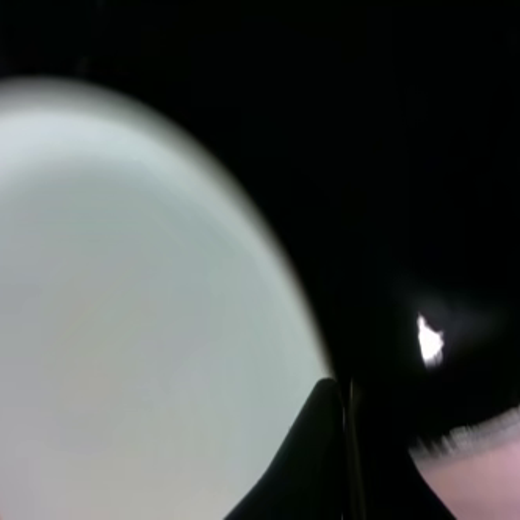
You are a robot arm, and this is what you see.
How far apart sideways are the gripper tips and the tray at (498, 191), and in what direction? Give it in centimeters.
3.7 to the right
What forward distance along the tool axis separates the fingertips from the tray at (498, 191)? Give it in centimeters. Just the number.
3.7
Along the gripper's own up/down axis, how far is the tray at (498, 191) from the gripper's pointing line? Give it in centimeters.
3.2 up
